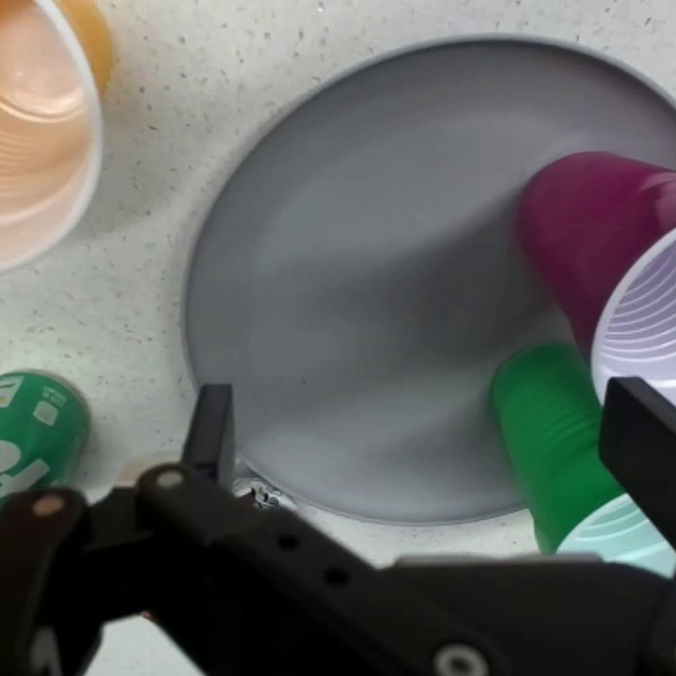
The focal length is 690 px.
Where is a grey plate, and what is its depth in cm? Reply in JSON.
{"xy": [369, 297], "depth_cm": 33.8}
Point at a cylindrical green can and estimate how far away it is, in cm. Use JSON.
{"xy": [13, 449], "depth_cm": 29.9}
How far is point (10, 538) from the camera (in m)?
0.098
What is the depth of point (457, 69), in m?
0.280
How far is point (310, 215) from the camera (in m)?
0.315
